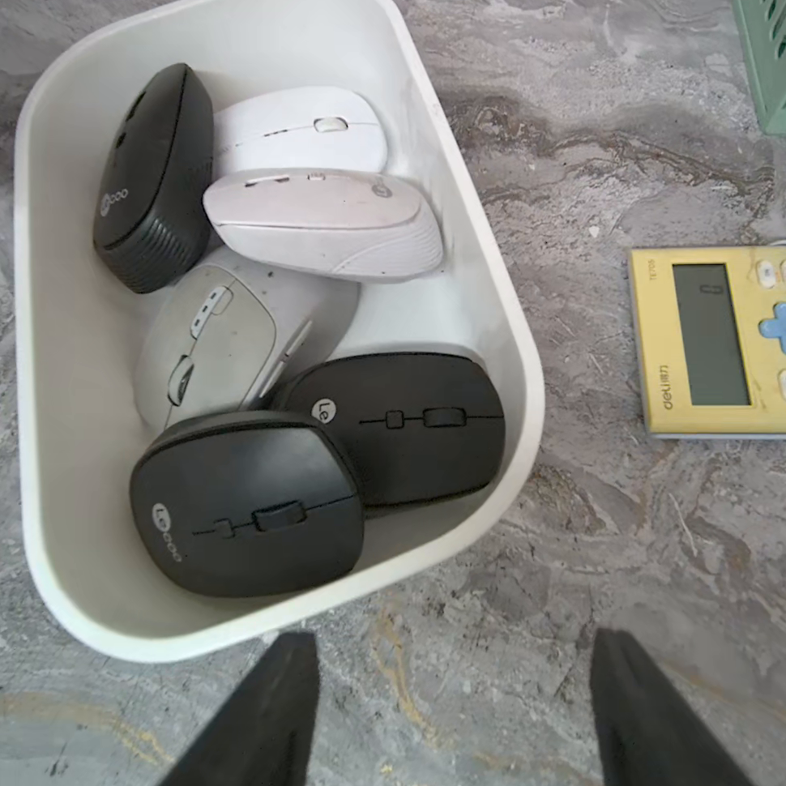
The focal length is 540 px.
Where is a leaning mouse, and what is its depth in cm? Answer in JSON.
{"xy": [151, 207], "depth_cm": 21.9}
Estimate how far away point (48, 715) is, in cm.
20.7
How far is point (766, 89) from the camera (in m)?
0.28
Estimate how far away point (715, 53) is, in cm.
30.1
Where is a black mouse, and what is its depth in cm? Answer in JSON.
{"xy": [248, 503], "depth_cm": 17.6}
